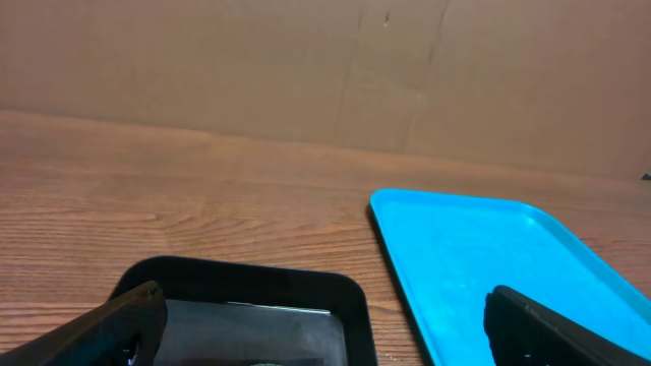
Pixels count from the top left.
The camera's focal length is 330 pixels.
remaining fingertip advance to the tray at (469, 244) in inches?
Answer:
Roughly 11.0 in.
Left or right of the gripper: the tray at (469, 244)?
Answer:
Right.
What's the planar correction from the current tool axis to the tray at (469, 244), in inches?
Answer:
Right by 7.3 in, down by 7.3 in.
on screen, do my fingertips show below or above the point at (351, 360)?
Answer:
Above.
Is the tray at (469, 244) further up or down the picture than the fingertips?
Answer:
Up.
